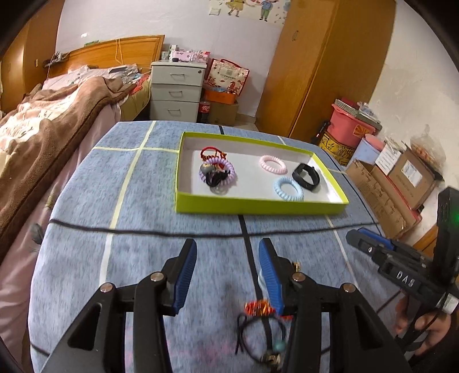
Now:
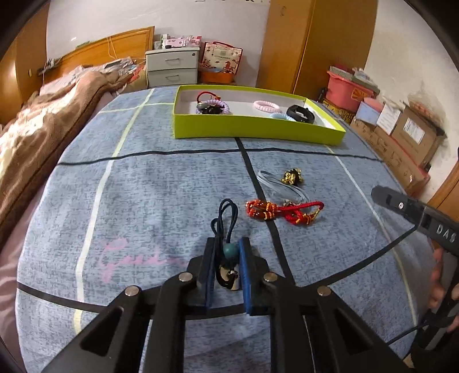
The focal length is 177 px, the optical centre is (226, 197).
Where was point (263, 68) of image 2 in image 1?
[267, 91]
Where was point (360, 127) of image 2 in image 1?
[358, 169]
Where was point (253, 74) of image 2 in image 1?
[256, 97]
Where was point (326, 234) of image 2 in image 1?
hidden
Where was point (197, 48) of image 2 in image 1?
[204, 65]
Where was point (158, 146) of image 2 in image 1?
[159, 223]
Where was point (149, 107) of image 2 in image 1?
[148, 153]
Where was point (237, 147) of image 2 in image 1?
[240, 230]
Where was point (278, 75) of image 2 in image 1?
[282, 102]
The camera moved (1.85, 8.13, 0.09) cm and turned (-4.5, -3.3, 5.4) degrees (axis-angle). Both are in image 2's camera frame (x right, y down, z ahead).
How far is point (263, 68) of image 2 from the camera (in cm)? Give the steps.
Same point in image 1: (267, 91)
Lens distortion: too large to triangulate
Depth ~ 130.2 cm
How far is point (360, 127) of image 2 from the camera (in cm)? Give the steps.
Same point in image 1: (358, 169)
Lens distortion: too large to triangulate
Depth ~ 57.4 cm
